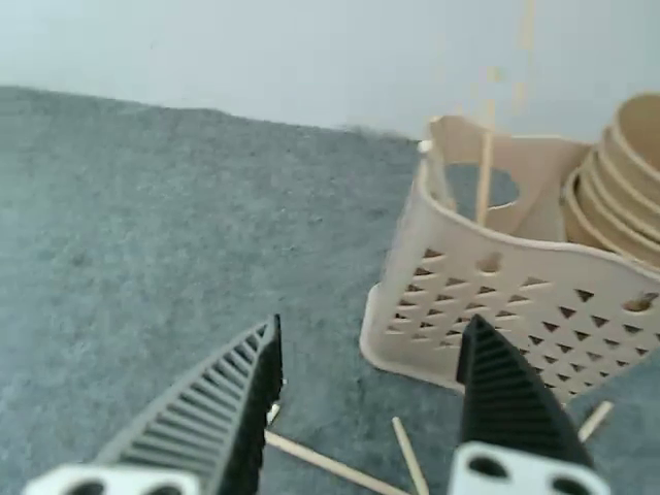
Prompt: Find out if the surface at (501,455) is farther than 14 cm from the camera
Reply YES or NO.
Response: NO

Prompt: What's the range from the camera to the surface at (619,450)? Round it. Tell me briefly.
Response: The surface at (619,450) sits 28 cm from the camera.

Prompt: How far is the surface at (495,471) from me, looking through this camera? Round it. Tell me briefly.
Response: The surface at (495,471) appears at a camera distance of 7 cm.

